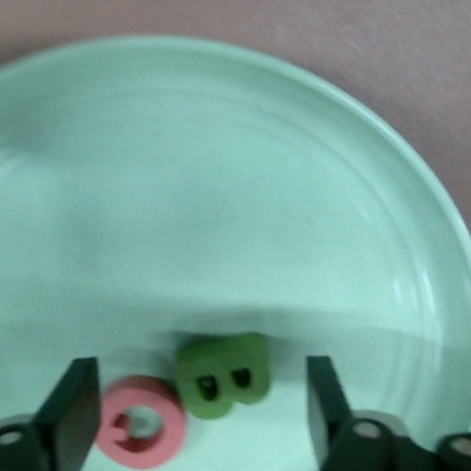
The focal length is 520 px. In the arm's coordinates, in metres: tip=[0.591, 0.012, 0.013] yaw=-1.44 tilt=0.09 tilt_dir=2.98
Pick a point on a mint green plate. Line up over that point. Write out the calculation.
Mint green plate: at (117, 199)
Going straight down, the gripper lands at: (203, 368)
Gap right in the image ≈ -0.026 m
Gap up in the image ≈ 0.055 m
Image right, in the arm's axes = (cos(yaw), sin(yaw)) = (cos(-1.44), sin(-1.44)) = (0.130, -0.991)
Image up, in the arm's axes = (-sin(yaw), cos(yaw)) = (0.991, 0.130)
Move = gap right × image right + gap up × image up = -0.026 × (0.130, -0.991) + 0.055 × (0.991, 0.130) = (0.051, 0.033) m
Goal = tip + move = (0.591, 0.012) + (0.051, 0.033) = (0.642, 0.045) m
Length of the move = √(0.051² + 0.033²) = 0.061 m
Lined up to begin with (within 0.02 m)? 0.061 ≥ 0.02, so no
